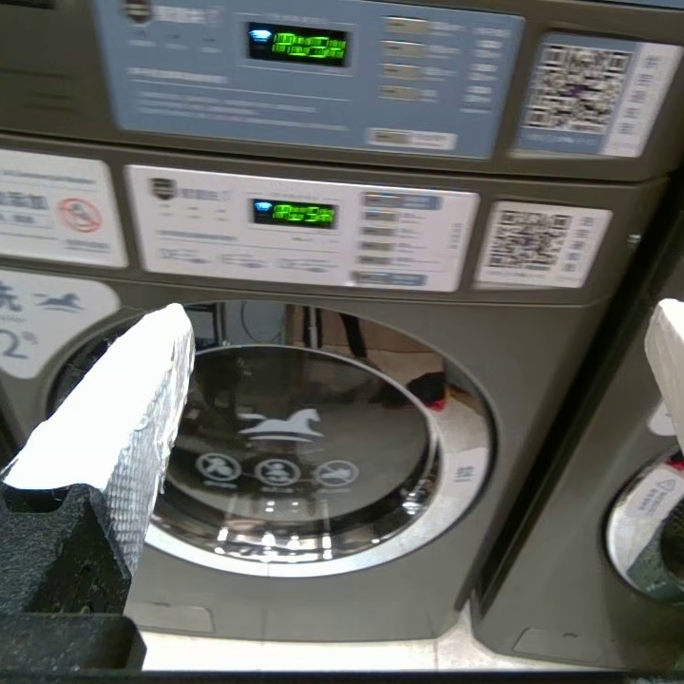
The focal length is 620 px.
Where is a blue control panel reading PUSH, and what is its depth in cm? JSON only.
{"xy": [341, 74], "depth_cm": 42.9}
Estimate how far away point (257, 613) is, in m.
1.052
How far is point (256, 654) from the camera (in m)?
1.135
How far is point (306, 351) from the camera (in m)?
0.641
